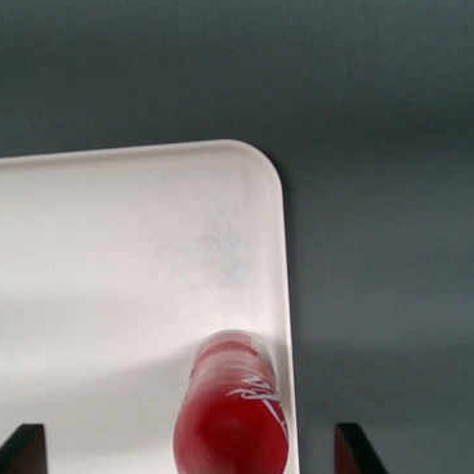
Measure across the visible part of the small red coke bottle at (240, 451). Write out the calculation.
Physical size ≈ 4.7 cm
Edges: (174, 451), (287, 451)
Size in pixels = 287 - 174 = 113 px
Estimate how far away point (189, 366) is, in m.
0.328
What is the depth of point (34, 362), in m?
0.330
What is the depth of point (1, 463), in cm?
11.7
